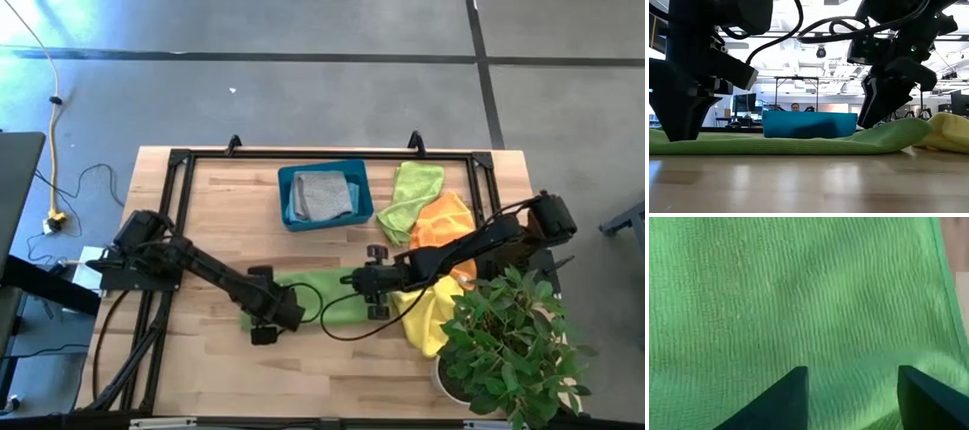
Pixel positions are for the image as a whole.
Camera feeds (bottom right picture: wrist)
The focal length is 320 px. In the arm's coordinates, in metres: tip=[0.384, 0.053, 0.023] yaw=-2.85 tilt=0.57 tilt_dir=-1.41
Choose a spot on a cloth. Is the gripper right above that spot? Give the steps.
Cloth: at (772, 285)
Where the gripper would land: (847, 380)
Offset right in the picture: about -0.032 m
Offset up in the picture: about 0.042 m
Picture right, in the arm's axes = (cos(yaw), sin(yaw)) = (cos(-2.85), sin(-2.85)) = (-0.958, -0.287)
Picture up, in the arm's axes = (-sin(yaw), cos(yaw)) = (0.287, -0.958)
Move = offset right * picture right + offset up * picture up = -0.032 * (-0.958, -0.287) + 0.042 * (0.287, -0.958) = (0.043, -0.031) m
Target = tip + move = (0.384, 0.053) + (0.043, -0.031) = (0.427, 0.022) m
Length of the move = sqrt(0.043^2 + (-0.031)^2) = 0.053 m
Lined up (within 0.02 m)? 0.053 >= 0.02, so no
